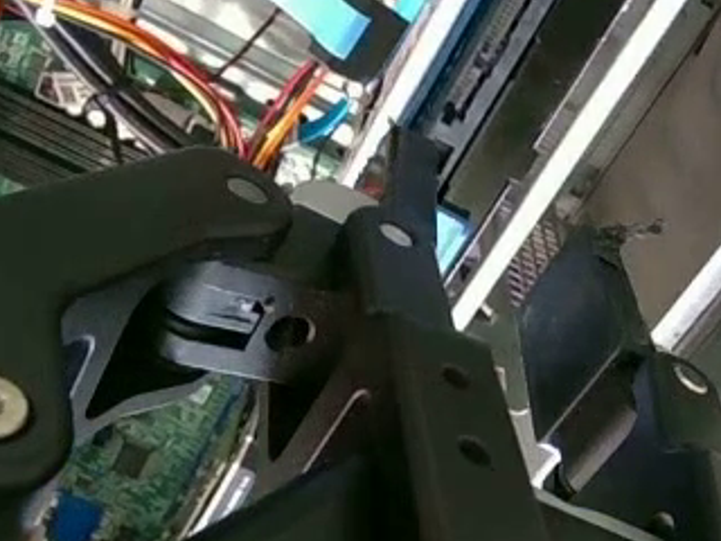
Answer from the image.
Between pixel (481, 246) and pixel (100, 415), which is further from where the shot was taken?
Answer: pixel (481, 246)
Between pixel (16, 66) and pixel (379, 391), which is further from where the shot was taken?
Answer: pixel (16, 66)
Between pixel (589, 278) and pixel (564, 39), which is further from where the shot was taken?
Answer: pixel (564, 39)
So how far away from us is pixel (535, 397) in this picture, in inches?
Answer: 5.5
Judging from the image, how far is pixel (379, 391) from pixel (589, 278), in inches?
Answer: 2.6
